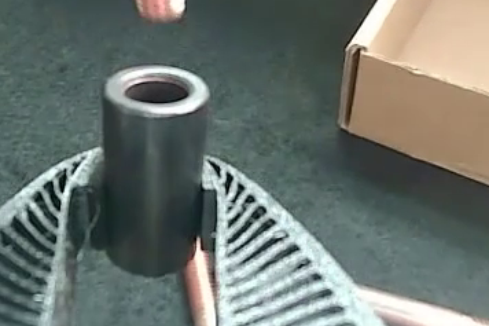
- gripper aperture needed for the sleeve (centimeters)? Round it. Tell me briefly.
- A gripper closing on the sleeve needs an opening of about 2 centimeters.
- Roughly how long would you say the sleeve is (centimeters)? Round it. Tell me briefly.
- At full length, the sleeve measures close to 4 centimeters.
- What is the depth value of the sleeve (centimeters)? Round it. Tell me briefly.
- The estimated depth of the sleeve from the camera is 11 centimeters.
